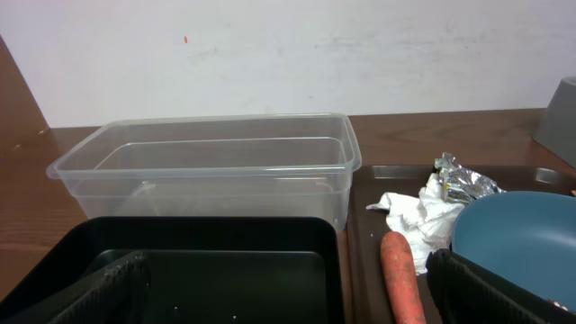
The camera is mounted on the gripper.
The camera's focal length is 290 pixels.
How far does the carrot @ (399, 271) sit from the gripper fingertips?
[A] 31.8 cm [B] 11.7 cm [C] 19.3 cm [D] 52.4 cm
[C]
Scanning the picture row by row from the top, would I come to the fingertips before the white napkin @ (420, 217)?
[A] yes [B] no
[B]
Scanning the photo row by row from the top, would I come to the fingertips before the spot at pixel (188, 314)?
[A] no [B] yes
[B]
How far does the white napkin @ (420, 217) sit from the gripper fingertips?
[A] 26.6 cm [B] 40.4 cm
[A]
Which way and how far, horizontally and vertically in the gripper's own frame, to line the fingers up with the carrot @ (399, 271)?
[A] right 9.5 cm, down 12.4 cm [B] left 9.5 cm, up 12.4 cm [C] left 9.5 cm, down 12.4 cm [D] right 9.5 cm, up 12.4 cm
[A]
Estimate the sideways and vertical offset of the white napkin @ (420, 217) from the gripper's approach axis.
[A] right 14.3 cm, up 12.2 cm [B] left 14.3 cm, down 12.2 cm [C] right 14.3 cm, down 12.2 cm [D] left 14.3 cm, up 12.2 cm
[C]
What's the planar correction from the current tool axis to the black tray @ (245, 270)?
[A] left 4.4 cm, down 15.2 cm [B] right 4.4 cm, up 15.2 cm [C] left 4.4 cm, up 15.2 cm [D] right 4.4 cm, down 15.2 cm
[A]
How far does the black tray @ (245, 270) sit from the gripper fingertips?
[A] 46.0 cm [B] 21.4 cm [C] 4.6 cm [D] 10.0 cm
[B]
